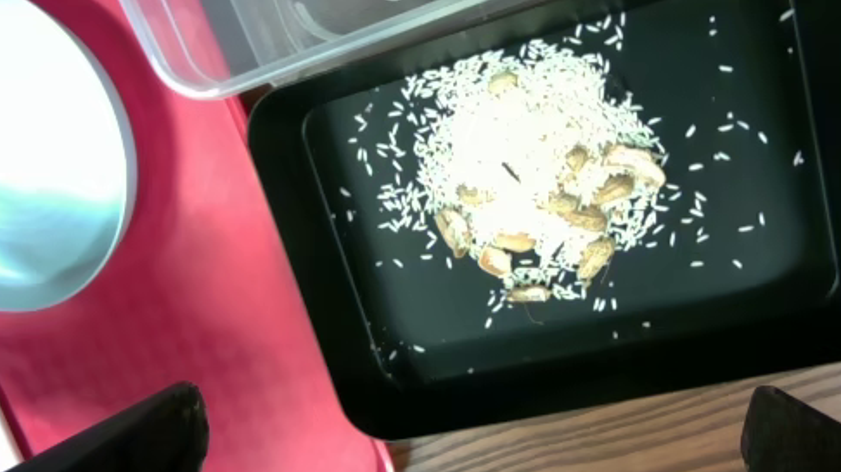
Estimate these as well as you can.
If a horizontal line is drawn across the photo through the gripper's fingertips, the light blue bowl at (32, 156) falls above it.
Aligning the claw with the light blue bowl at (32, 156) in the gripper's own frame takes 0.255 metres left and 0.035 metres down.
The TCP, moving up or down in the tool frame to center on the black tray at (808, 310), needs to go 0.092 metres down.
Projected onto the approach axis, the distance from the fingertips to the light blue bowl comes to 0.228 metres.
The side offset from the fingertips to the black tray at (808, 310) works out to 0.167 metres right.
